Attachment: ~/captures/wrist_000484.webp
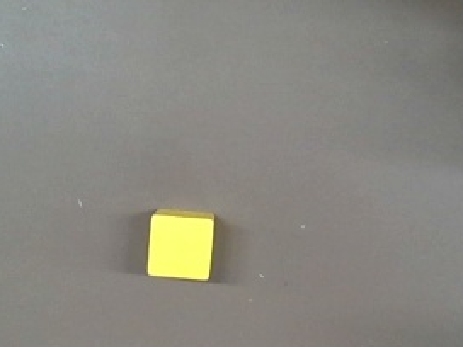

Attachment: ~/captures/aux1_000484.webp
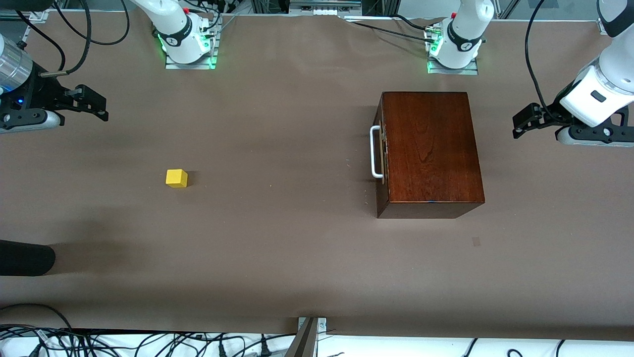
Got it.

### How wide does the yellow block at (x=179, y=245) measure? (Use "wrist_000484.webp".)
5.4 cm.

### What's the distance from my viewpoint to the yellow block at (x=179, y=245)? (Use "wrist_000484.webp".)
52.7 cm.

